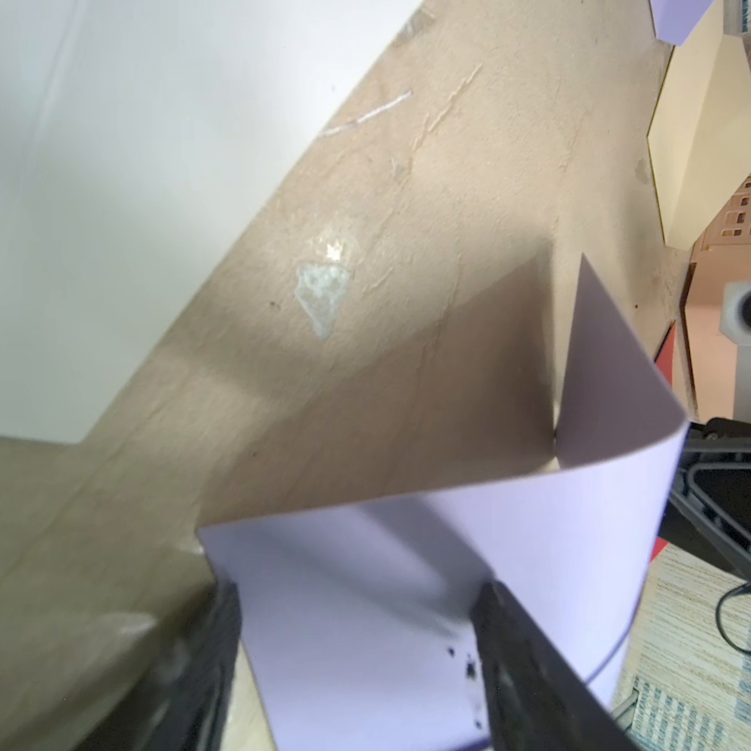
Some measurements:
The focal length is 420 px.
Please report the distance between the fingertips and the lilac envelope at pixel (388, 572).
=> The lilac envelope at pixel (388, 572) lies roughly 1.2 cm from the fingertips.
